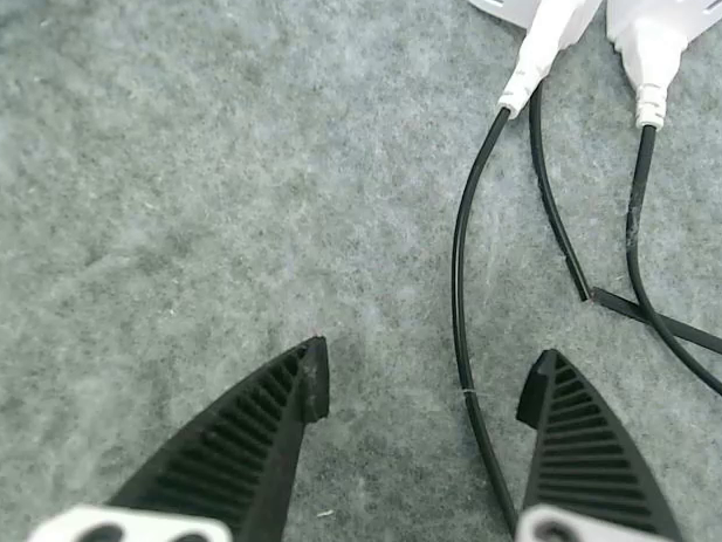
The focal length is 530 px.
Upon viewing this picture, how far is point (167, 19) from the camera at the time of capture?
0.501ft

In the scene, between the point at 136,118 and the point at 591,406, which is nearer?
the point at 591,406

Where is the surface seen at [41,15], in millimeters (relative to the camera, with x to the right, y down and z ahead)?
(-86, -69, 144)

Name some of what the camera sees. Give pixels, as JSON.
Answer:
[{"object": "black cable", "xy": [458, 296]}]

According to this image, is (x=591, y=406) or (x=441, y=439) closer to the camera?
(x=591, y=406)

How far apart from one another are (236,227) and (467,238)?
0.069m

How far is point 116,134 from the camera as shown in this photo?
142mm

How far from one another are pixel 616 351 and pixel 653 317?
16 millimetres

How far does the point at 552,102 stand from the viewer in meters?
0.183

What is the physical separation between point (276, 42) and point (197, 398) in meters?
0.105

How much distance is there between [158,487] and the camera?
84 mm

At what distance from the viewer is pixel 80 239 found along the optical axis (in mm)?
135

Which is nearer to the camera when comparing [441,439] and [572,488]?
[572,488]

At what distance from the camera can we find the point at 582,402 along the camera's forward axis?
0.107m

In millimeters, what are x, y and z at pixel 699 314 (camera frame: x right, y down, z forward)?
(117, 15, 180)

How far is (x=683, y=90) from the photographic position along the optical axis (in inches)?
7.91

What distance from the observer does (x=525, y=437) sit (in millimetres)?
154

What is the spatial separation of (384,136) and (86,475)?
12.0 centimetres
